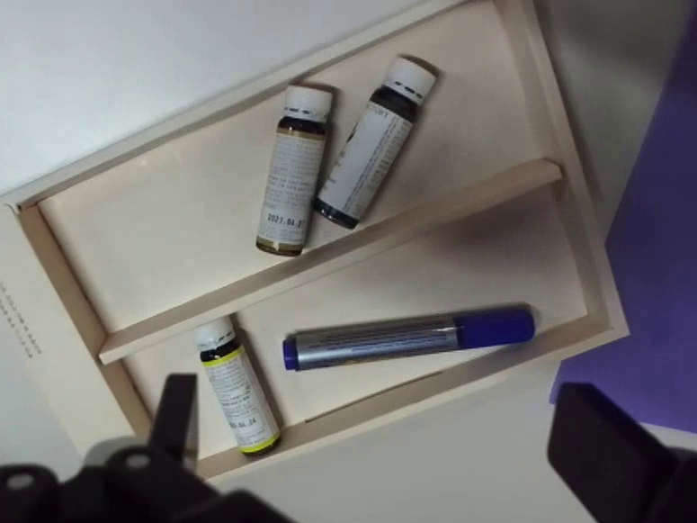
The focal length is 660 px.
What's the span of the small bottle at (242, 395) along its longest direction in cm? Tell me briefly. From one end to the other, the small bottle at (242, 395) is roughly 7.4 centimeters.
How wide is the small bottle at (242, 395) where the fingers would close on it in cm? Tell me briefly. The small bottle at (242, 395) is roughly 2.4 centimeters across.
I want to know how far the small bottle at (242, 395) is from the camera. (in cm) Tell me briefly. The small bottle at (242, 395) sits 34.4 centimeters from the camera.
